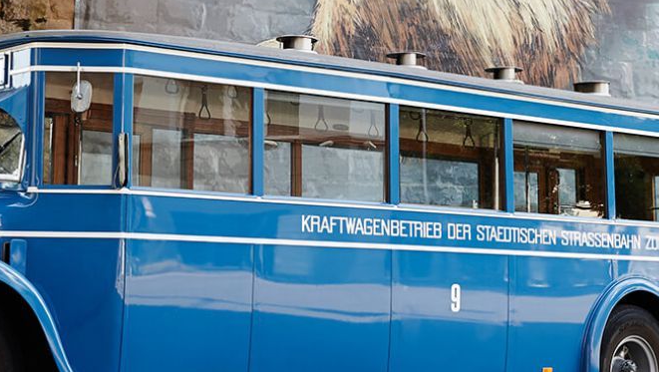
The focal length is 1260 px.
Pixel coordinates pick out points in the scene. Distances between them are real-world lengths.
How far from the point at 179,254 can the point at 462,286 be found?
2.37 m

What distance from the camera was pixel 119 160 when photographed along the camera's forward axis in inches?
288

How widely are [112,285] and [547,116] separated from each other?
156 inches

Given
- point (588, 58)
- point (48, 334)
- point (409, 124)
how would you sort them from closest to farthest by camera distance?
point (48, 334) → point (409, 124) → point (588, 58)

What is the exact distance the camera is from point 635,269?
10193 millimetres

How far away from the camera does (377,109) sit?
862 cm

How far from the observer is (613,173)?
10.2 m

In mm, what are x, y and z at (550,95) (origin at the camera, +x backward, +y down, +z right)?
(-9761, -691, 1671)

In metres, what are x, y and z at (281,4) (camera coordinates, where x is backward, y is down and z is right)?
(-13.19, -1.90, -0.50)

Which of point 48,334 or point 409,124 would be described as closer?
point 48,334

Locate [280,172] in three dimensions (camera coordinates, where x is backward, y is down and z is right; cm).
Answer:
(-806, -9, -31)

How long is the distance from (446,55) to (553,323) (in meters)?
5.08

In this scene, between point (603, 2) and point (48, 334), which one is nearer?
point (48, 334)

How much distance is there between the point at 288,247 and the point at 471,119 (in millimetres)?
1926

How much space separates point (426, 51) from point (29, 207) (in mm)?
7406

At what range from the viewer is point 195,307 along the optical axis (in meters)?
7.59

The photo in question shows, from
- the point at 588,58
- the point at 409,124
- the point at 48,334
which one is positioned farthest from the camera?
the point at 588,58

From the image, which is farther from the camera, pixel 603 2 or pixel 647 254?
pixel 603 2

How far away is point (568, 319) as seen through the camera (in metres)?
9.68

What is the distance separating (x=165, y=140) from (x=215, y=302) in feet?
3.40

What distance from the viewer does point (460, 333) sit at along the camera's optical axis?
900 centimetres

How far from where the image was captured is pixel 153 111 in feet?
24.6

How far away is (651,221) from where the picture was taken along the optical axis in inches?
408
